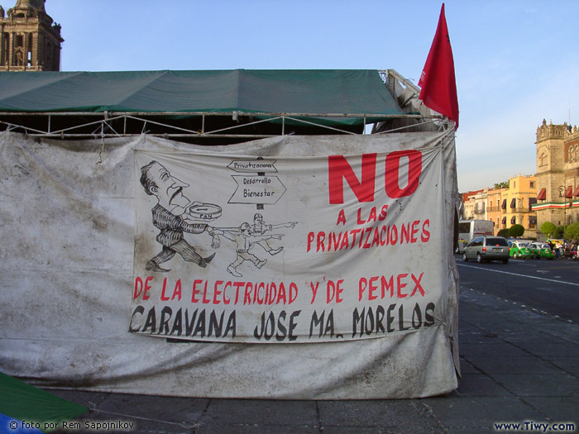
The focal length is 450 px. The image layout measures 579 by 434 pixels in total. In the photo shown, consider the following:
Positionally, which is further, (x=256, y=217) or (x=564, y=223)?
(x=564, y=223)

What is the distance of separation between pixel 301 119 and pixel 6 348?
4147 millimetres

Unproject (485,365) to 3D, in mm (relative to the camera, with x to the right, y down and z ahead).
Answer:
(2603, 1981, 5941)

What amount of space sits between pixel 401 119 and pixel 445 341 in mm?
2811

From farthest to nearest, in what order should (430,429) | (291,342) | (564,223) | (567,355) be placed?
(564,223)
(567,355)
(291,342)
(430,429)

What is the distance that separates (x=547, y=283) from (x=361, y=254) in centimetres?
1473

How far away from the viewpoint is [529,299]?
1238cm

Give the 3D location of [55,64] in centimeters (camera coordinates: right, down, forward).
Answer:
(-3808, -2480, 7275)

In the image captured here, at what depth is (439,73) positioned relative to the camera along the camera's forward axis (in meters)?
4.89

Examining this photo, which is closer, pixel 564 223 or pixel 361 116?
pixel 361 116

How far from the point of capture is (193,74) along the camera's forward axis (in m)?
6.49

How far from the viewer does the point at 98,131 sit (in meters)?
5.84

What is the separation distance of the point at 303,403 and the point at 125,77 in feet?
16.6

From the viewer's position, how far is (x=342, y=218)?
15.7 ft

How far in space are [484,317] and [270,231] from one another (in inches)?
272

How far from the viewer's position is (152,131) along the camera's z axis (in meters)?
6.01

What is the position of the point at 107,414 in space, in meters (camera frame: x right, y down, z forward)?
(-1.68, 1.83, 4.12)

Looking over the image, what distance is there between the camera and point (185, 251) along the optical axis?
480 cm

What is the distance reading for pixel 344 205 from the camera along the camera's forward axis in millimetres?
4801

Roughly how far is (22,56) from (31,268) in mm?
77384

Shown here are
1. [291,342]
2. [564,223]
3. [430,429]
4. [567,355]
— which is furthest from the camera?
[564,223]

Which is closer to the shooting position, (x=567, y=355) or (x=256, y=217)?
(x=256, y=217)

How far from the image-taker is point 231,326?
15.3ft
